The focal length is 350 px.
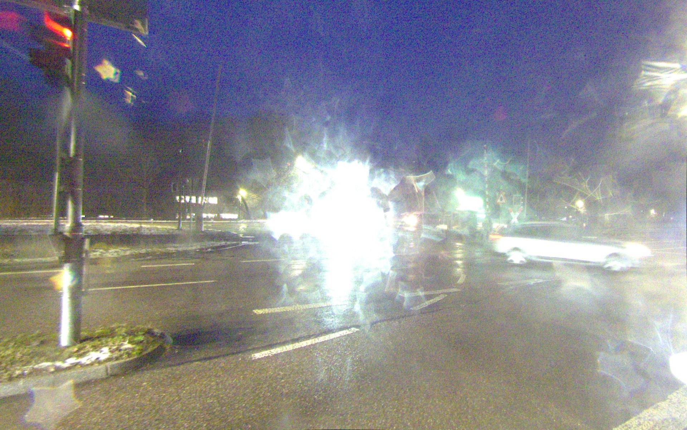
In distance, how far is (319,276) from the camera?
897 cm

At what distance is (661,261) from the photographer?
13.1 m

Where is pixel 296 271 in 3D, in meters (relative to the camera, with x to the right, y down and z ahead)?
(-1.39, 1.43, 9.76)

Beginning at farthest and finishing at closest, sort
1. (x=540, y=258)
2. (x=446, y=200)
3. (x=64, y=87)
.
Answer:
(x=446, y=200) > (x=540, y=258) > (x=64, y=87)

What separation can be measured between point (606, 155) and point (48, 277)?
44.0 metres

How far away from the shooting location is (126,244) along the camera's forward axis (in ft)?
42.4

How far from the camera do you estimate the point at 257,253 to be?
44.2 feet

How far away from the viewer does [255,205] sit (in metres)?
64.3

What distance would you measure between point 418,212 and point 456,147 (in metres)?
34.2

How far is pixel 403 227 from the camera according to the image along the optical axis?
38348 millimetres

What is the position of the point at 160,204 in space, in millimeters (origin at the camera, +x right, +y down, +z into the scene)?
(-24167, -1626, 45784)

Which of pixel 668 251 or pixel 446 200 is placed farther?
pixel 446 200

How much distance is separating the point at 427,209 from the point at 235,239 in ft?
141

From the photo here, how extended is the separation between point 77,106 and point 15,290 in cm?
538

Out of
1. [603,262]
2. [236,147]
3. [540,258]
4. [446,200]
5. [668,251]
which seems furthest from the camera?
[236,147]

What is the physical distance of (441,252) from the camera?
1516 cm

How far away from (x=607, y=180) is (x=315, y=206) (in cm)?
3645

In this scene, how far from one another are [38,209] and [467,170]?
70.7 feet

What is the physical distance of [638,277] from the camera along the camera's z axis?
930cm

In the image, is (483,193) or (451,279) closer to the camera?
(451,279)

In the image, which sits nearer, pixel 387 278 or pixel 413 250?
pixel 387 278

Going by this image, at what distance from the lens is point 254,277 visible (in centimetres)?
860

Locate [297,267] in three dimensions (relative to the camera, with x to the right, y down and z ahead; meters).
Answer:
(-1.40, 1.39, 10.23)
